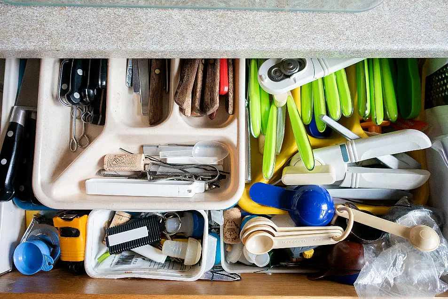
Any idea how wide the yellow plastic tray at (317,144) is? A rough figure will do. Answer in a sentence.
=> My estimate is 205 mm.
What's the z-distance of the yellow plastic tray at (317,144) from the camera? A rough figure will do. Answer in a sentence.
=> Its depth is about 452 mm.
